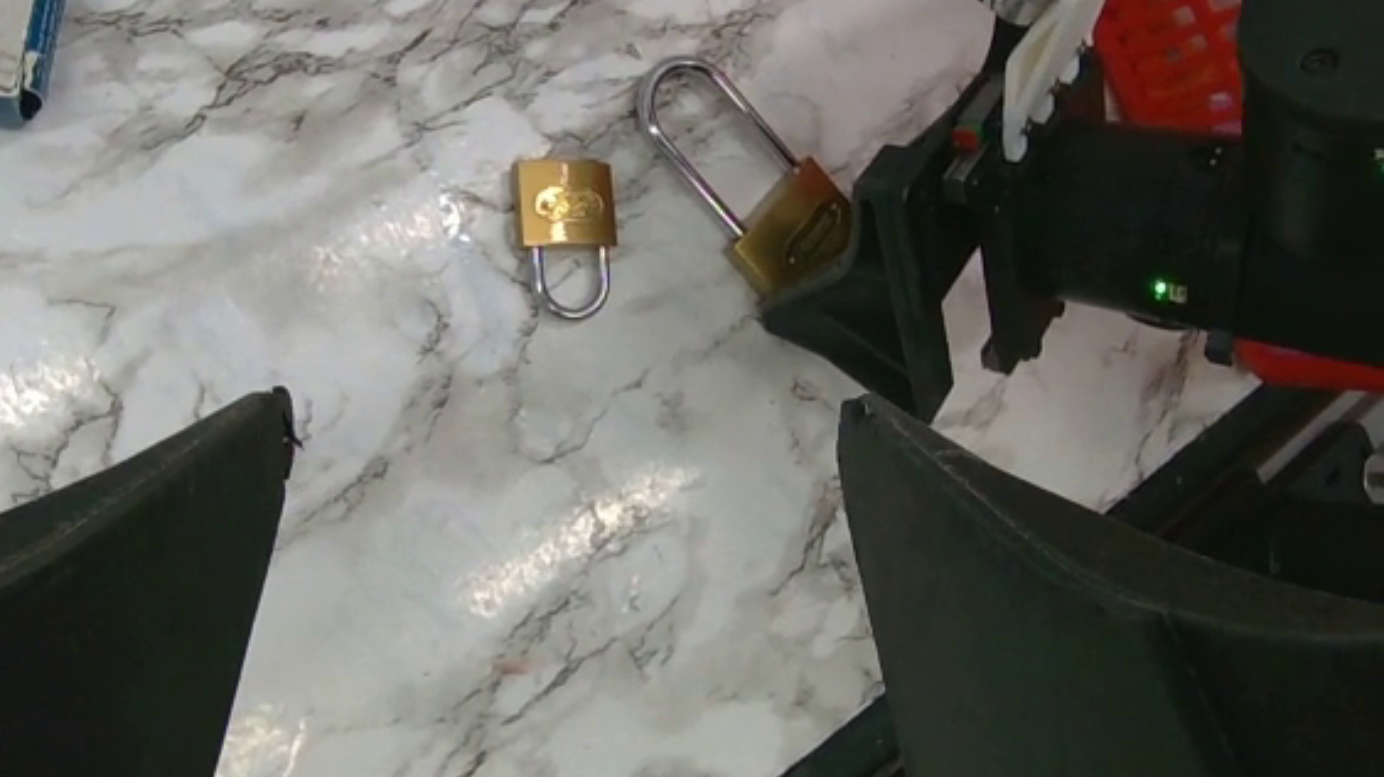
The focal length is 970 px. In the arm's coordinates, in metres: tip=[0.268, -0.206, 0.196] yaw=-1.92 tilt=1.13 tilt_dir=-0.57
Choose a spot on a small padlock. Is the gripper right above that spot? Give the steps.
Small padlock: pixel (561, 195)
Going straight down, the gripper lands at: (347, 457)
Offset right in the picture ≈ 0.067 m
Offset up in the picture ≈ 0.093 m
Picture right, in the arm's axes = (cos(yaw), sin(yaw)) = (cos(-1.92), sin(-1.92)) = (-0.342, -0.940)
Picture up, in the arm's axes = (-sin(yaw), cos(yaw)) = (0.940, -0.342)
Move = offset right × picture right + offset up × picture up = 0.067 × (-0.342, -0.940) + 0.093 × (0.940, -0.342) = (0.065, -0.095) m
Goal = tip + move = (0.268, -0.206) + (0.065, -0.095) = (0.333, -0.301) m
Length of the move = √(0.065² + (-0.095)²) = 0.115 m
Lined up (within 0.02 m)? 0.115 ≥ 0.02, so no
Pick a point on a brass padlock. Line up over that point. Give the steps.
Brass padlock: pixel (797, 232)
Going straight down, the gripper lands at: (347, 457)
Offset right in the picture ≈ 0.166 m
Offset up in the picture ≈ 0.089 m
Picture right, in the arm's axes = (cos(yaw), sin(yaw)) = (cos(-1.92), sin(-1.92)) = (-0.342, -0.940)
Picture up, in the arm's axes = (-sin(yaw), cos(yaw)) = (0.940, -0.342)
Move = offset right × picture right + offset up × picture up = 0.166 × (-0.342, -0.940) + 0.089 × (0.940, -0.342) = (0.027, -0.186) m
Goal = tip + move = (0.268, -0.206) + (0.027, -0.186) = (0.295, -0.392) m
Length of the move = √(0.027² + (-0.186)²) = 0.188 m
Lined up before moving (within 0.02 m)? 0.188 ≥ 0.02, so no
